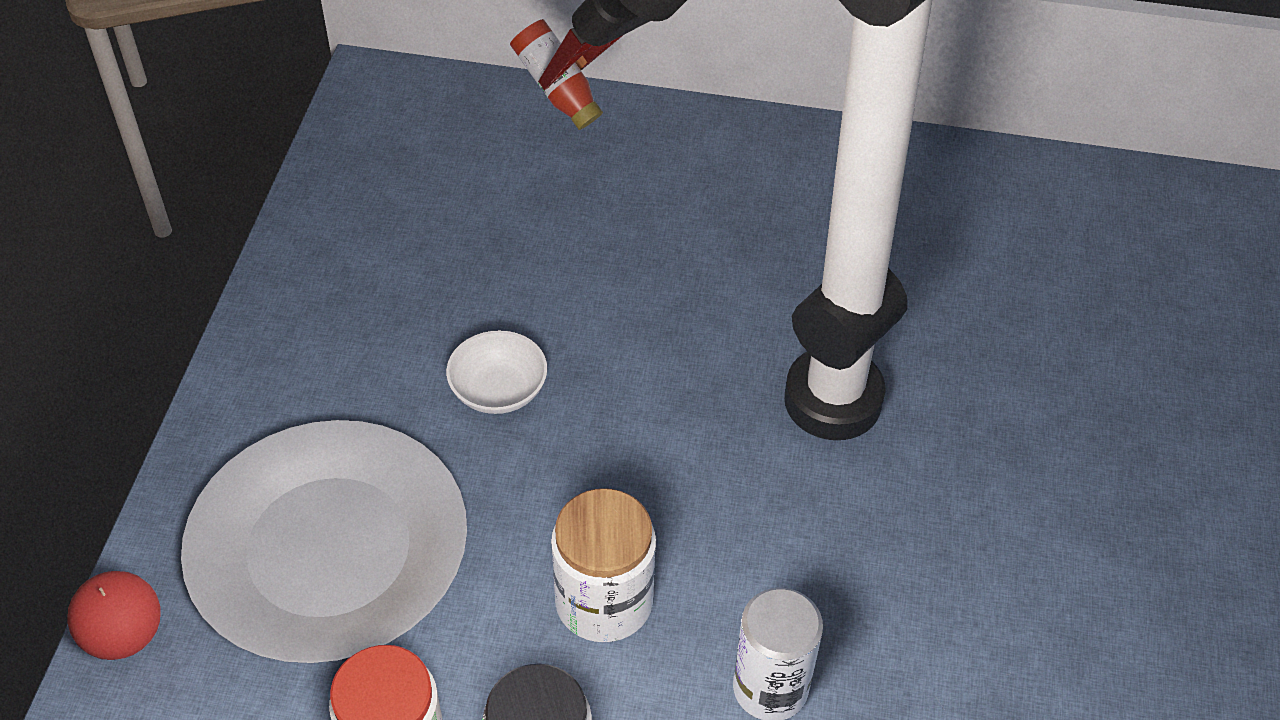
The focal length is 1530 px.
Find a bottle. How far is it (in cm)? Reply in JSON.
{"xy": [567, 85], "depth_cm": 149.6}
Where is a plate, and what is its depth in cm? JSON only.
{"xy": [324, 541], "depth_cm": 141.6}
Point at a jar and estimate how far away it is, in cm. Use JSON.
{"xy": [603, 565], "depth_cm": 126.5}
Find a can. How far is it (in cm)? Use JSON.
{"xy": [776, 653], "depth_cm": 122.2}
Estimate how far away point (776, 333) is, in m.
1.584
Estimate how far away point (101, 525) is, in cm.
216.1
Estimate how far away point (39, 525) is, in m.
2.159
